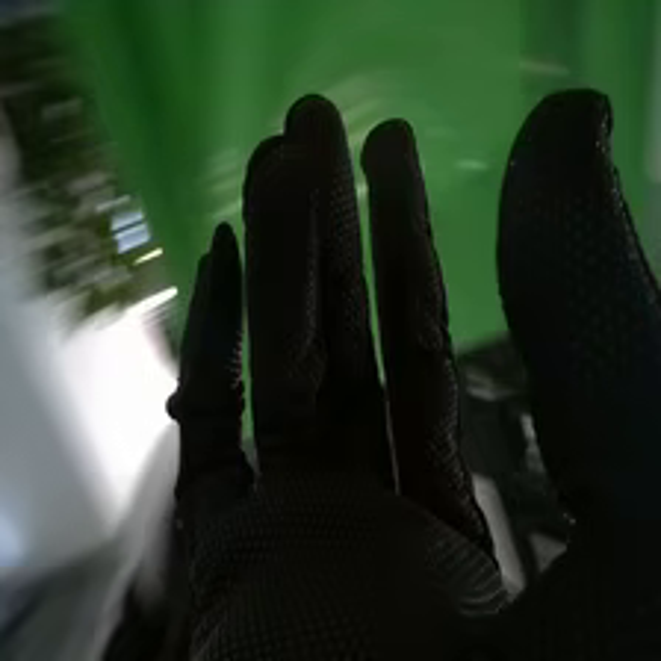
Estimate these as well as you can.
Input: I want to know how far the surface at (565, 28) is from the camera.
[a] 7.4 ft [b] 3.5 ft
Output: b
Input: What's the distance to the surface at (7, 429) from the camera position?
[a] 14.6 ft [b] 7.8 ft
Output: b
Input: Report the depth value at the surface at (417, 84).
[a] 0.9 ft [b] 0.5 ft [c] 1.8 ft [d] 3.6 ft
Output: d
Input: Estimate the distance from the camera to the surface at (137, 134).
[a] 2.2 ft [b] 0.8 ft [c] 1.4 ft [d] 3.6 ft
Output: d
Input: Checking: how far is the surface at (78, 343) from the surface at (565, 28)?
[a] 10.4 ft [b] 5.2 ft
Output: a
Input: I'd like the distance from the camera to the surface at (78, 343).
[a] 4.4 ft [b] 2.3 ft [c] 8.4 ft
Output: c
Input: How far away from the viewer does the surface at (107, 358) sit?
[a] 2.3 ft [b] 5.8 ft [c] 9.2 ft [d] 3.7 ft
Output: c
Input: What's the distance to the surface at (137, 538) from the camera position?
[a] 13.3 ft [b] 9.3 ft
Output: b
